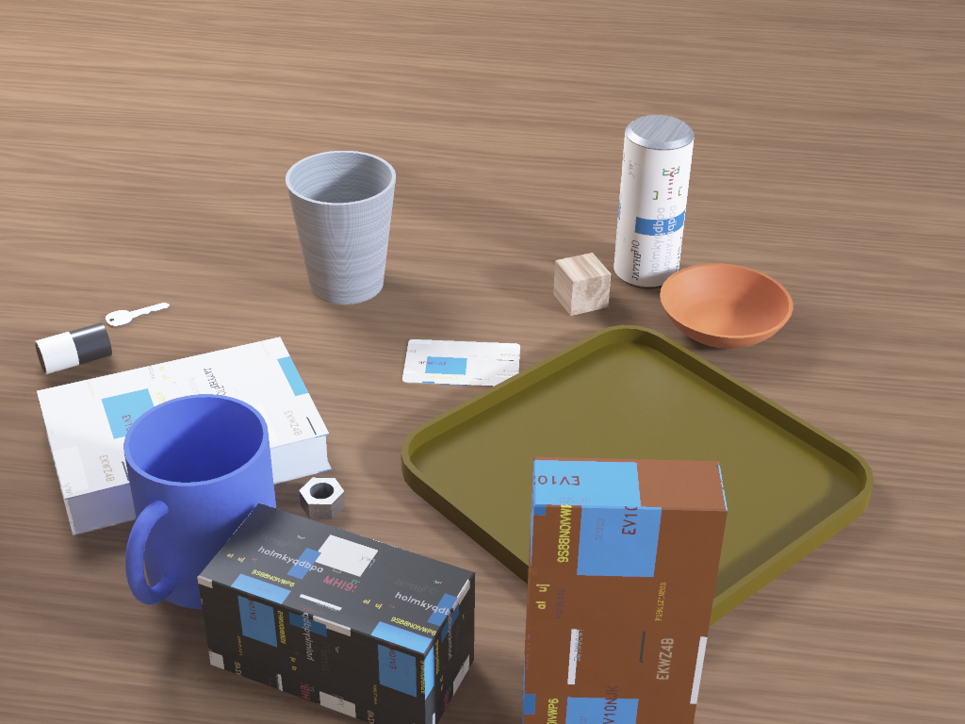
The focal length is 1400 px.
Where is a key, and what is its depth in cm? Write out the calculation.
Location: (128, 317)
Opposite edges: (106, 322), (168, 307)
Size in the image = √((168 - 106)² + (322 - 307)²) = 64 px
Real size ≈ 4.9 cm
Depth = focal length × real size / size in the image = 1400 × 4.9 / 64 = 107.2 cm
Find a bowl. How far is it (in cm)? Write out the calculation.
Location: (726, 304)
Opposite edges: (661, 302), (792, 310)
Size in the image = √((792 - 661)² + (310 - 302)²) = 131 px
Real size ≈ 10.0 cm
Depth = focal length × real size / size in the image = 1400 × 10.0 / 131 = 106.9 cm
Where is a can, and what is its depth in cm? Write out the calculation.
Location: (652, 200)
Opposite edges: (644, 287), (661, 115)
Size in the image = √((661 - 644)² + (287 - 115)²) = 173 px
Real size ≈ 13.9 cm
Depth = focal length × real size / size in the image = 1400 × 13.9 / 173 = 112.5 cm
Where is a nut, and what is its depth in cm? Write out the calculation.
Location: (322, 505)
Opposite edges: (300, 498), (344, 498)
Size in the image = 344 - 300 = 44 px
Real size ≈ 2.9 cm
Depth = focal length × real size / size in the image = 1400 × 2.9 / 44 = 92.3 cm
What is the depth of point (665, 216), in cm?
109.5
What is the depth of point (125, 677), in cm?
81.0
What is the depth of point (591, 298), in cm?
110.5
